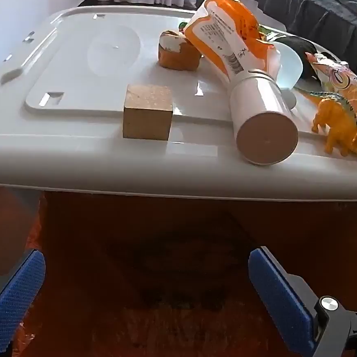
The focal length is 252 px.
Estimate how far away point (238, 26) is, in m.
0.203
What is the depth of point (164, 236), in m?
0.264
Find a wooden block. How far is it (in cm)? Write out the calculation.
Location: (147, 112)
Endpoints: (122, 110), (172, 113)
Size in pixels = sqrt((172 - 122)^2 + (113 - 110)^2) = 50 px
True size: about 3.5 cm
Distance from the camera = focal length * true size / size in pixels = 252 * 3.5 / 50 = 17.6 cm
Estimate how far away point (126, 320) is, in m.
0.405
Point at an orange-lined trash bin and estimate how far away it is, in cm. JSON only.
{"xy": [166, 325], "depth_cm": 40.4}
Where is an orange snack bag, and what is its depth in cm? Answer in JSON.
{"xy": [228, 35], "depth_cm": 20.8}
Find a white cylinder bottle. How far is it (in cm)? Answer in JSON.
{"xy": [258, 121], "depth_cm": 15.1}
